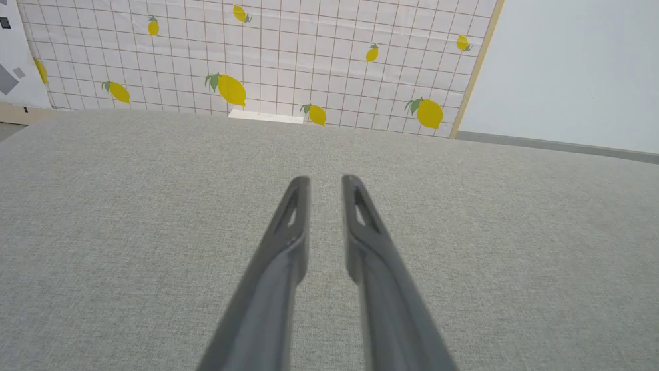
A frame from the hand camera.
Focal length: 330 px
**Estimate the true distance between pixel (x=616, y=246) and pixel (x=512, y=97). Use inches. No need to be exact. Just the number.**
37

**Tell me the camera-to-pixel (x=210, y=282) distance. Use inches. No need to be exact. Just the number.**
9

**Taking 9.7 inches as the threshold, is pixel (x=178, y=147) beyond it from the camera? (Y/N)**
Y

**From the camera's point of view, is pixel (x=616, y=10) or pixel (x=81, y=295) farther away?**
pixel (x=616, y=10)

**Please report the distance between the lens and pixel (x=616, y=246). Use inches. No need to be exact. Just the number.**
12

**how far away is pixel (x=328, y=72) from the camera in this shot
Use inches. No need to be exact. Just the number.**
35

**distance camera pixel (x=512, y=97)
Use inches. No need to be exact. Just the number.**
44

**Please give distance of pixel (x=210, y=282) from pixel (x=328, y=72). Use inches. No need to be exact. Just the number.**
30

